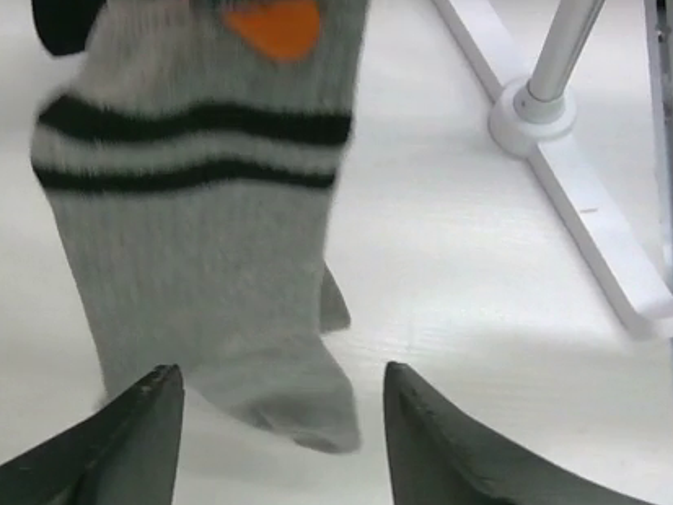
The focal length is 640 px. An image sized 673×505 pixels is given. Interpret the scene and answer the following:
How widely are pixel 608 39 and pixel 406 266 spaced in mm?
267

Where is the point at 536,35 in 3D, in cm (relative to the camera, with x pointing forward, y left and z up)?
(54.8, -16.2, 17.6)

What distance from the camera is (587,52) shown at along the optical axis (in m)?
0.545

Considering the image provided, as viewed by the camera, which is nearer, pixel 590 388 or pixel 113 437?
pixel 113 437

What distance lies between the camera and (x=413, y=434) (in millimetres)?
114

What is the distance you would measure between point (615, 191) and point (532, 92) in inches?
3.81

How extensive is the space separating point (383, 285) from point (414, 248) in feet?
0.122

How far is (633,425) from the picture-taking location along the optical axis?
0.417m

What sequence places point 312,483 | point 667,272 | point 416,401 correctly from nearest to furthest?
1. point 416,401
2. point 312,483
3. point 667,272

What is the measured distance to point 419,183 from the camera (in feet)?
1.600

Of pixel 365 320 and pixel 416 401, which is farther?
pixel 365 320

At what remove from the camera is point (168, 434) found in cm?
12.9

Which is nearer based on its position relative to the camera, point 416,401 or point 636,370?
point 416,401

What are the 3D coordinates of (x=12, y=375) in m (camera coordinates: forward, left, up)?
(0.412, 0.222, -0.084)

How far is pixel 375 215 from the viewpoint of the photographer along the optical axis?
0.475 m

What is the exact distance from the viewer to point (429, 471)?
0.101 meters

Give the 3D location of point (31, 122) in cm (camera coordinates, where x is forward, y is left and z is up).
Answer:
(49.9, 24.6, 10.5)

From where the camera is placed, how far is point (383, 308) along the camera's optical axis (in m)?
0.445

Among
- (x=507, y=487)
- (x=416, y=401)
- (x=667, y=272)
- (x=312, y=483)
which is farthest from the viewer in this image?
(x=667, y=272)

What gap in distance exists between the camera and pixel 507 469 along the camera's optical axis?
0.085m

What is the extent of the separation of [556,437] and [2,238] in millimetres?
412

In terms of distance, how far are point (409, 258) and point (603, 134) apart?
184mm

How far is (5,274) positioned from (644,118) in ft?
1.632
